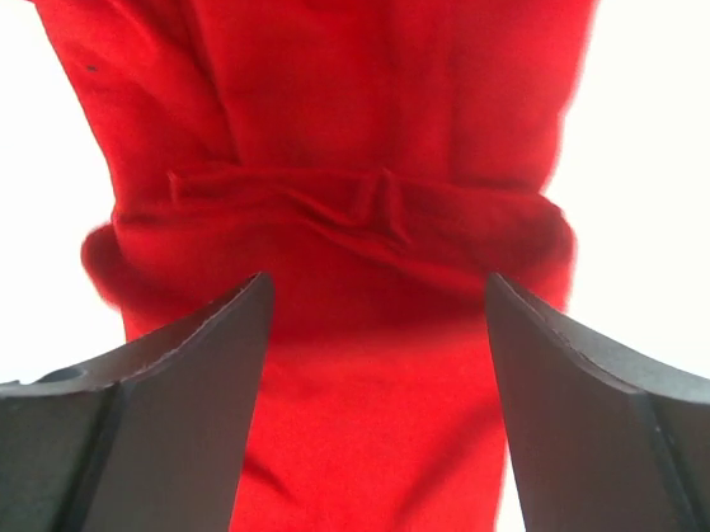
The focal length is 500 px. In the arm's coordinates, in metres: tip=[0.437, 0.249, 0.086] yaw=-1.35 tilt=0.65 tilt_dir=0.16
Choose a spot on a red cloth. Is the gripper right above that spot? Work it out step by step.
Red cloth: at (324, 103)
Going straight down, the gripper lands at: (371, 260)
Gap right in the picture ≈ -0.015 m
Gap up in the picture ≈ 0.056 m
Picture right, in the arm's axes = (cos(yaw), sin(yaw)) = (cos(-1.35), sin(-1.35)) = (0.219, -0.976)
Picture up, in the arm's axes = (-sin(yaw), cos(yaw)) = (0.976, 0.219)
Move = gap right · picture right + gap up · picture up = -0.015 · (0.219, -0.976) + 0.056 · (0.976, 0.219) = (0.051, 0.027) m
New position = tip + move = (0.437, 0.249) + (0.051, 0.027) = (0.488, 0.276) m
Length of the move = √(0.051² + 0.027²) = 0.058 m
Lined up (within 0.02 m)? 0.058 ≥ 0.02, so no
